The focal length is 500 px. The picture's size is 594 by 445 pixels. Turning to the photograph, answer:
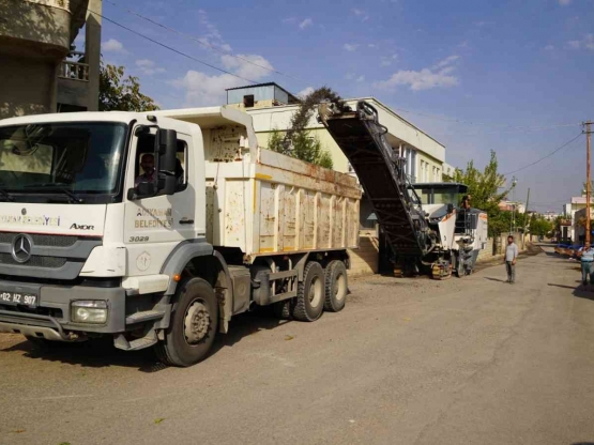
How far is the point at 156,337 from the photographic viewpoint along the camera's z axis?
5.53m

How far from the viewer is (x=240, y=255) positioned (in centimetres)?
755

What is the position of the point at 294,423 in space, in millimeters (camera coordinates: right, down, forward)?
(-16, 1771, 4415)

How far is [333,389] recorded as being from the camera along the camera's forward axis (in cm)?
531

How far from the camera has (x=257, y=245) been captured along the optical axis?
733cm

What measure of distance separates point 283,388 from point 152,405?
4.36 feet

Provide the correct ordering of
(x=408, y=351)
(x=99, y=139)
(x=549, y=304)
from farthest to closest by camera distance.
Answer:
(x=549, y=304)
(x=408, y=351)
(x=99, y=139)

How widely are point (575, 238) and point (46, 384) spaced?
59424 mm

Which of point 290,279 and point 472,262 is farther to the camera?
point 472,262

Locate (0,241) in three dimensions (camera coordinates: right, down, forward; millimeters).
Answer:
(-3095, 196, 5413)

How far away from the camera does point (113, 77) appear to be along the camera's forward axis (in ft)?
53.3

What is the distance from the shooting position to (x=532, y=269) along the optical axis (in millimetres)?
24973

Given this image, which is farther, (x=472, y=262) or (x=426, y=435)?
(x=472, y=262)

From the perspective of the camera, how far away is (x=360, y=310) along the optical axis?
34.6 ft

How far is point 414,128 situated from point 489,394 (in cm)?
2542

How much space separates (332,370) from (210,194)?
3.06 meters

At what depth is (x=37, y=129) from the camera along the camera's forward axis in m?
5.68

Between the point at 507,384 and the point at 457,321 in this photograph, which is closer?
the point at 507,384

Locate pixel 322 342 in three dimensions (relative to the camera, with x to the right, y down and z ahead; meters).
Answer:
(0.39, 1.80, 7.47)

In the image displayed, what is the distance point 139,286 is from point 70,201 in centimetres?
108

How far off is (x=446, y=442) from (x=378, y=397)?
1.12 metres

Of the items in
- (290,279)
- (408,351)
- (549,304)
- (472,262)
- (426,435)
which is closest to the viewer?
(426,435)

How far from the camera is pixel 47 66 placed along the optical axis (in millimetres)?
10093
